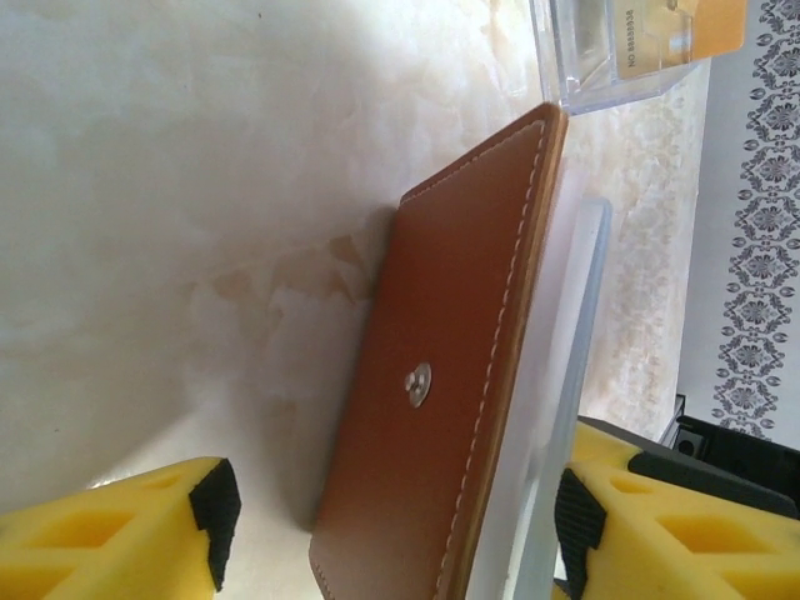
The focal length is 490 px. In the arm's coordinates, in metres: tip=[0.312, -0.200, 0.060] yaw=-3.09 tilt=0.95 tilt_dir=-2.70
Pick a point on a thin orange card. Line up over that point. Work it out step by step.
Thin orange card: at (693, 25)
Going straight down, the gripper lands at: (396, 483)
Offset right in the picture ≈ 0.204 m
Offset up in the picture ≈ 0.145 m
Picture right, in the arm's axes = (cos(yaw), sin(yaw)) = (cos(-3.09), sin(-3.09)) = (-0.999, -0.052)
Picture up, in the arm's axes = (-sin(yaw), cos(yaw)) = (0.052, -0.999)
Move = offset right × picture right + offset up × picture up = 0.204 × (-0.999, -0.052) + 0.145 × (0.052, -0.999) = (-0.196, -0.155) m
Goal = tip + move = (0.312, -0.200) + (-0.196, -0.155) = (0.116, -0.355) m
Length of the move = √((-0.196)² + (-0.155)²) = 0.250 m
Lined up before moving (within 0.02 m)? 0.250 ≥ 0.02, so no
